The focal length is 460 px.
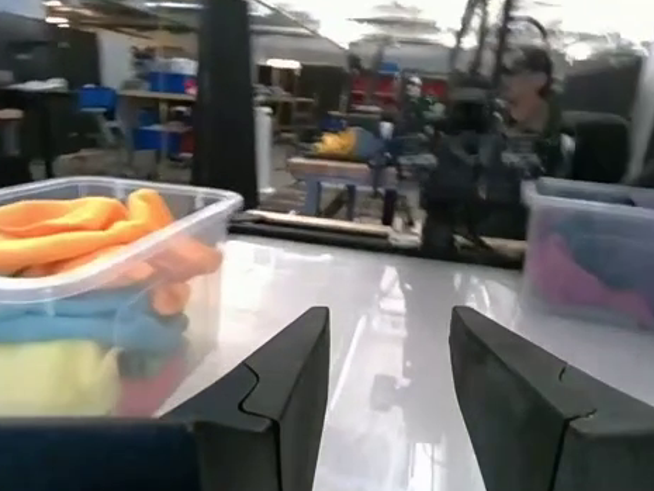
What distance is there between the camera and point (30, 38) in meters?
3.836

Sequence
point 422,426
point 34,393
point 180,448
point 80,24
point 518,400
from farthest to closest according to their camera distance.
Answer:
point 80,24, point 422,426, point 34,393, point 518,400, point 180,448

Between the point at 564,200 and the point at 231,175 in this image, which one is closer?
the point at 564,200

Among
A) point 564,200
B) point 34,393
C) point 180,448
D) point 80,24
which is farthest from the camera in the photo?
point 80,24

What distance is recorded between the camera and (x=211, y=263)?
16.66 inches

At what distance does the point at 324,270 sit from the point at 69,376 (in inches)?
16.43

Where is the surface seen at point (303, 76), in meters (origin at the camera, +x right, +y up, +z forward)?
(-0.226, 1.646, 4.484)

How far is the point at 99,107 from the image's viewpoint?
14.200 ft

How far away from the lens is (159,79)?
4.213 metres

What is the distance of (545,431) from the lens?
0.208 ft

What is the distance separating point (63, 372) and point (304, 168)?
1.626 metres

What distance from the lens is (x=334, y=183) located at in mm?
1855

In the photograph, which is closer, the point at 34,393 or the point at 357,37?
the point at 34,393

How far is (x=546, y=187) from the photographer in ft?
2.049

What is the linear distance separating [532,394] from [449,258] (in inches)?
27.64

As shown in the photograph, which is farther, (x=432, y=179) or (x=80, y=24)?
(x=80, y=24)

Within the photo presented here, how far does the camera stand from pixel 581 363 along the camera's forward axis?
460 millimetres

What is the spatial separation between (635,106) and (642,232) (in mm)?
3723

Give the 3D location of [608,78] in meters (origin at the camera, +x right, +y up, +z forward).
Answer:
(2.239, 1.332, 3.485)

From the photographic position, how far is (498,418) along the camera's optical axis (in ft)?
0.253

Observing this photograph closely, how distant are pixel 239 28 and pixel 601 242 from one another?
3.456m

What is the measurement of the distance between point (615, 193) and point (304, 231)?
49.0cm

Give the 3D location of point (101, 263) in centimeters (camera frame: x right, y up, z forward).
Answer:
(-12.5, -1.0, 26.0)
